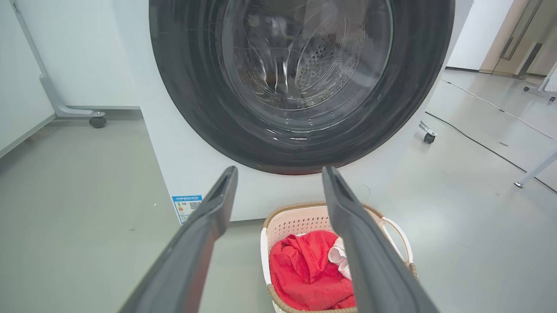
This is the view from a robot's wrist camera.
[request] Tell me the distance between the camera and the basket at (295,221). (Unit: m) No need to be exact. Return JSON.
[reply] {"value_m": 0.49}
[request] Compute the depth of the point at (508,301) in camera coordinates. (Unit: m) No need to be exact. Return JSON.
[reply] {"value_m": 0.48}
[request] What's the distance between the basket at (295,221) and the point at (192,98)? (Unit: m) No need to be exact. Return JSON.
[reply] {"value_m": 0.34}
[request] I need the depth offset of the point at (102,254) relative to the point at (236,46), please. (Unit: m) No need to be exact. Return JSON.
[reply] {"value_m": 0.08}
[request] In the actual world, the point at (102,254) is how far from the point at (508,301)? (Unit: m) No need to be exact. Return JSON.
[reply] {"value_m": 0.94}
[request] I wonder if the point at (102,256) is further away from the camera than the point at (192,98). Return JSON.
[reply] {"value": true}
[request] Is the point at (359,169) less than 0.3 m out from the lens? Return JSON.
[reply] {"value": false}
